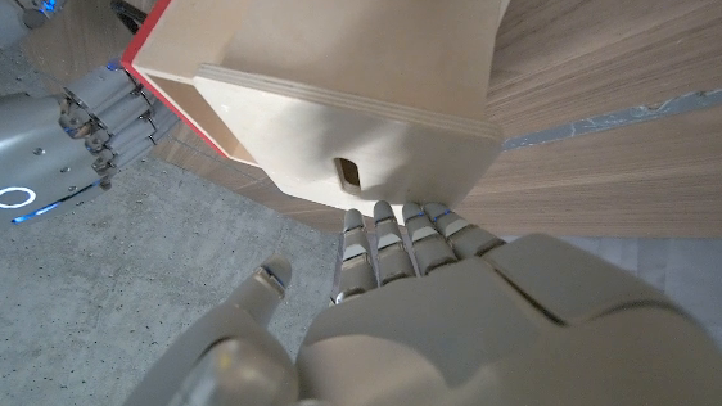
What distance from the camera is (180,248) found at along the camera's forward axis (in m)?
0.752

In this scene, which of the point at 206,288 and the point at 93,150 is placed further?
the point at 206,288

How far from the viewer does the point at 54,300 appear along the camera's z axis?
1.999 ft

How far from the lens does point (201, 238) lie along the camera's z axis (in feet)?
2.564

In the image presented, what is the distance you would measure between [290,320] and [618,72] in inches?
34.12

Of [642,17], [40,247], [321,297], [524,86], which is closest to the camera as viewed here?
[642,17]

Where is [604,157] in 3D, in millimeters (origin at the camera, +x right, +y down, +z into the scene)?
(208, -36, 247)

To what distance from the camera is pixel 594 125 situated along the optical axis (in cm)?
22.2

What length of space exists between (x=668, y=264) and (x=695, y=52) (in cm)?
31.0

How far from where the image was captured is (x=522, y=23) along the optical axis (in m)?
0.168

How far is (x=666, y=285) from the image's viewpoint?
0.358 m

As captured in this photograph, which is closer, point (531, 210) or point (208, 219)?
point (531, 210)

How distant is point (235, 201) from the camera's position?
2.792 feet

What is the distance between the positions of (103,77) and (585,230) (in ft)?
1.665

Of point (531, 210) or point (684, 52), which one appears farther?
point (531, 210)

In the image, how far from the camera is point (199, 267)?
0.762 m

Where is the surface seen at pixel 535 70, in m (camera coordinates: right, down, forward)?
(0.116, -0.081, 0.193)

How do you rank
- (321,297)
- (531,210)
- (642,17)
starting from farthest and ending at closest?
(321,297) → (531,210) → (642,17)

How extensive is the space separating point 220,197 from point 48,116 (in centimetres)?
67.5

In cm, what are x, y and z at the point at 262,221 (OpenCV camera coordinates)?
(-30.3, 5.3, 87.3)

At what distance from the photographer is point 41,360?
0.577 metres

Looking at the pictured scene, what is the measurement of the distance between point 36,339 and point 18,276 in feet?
0.418

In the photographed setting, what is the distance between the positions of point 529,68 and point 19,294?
945mm
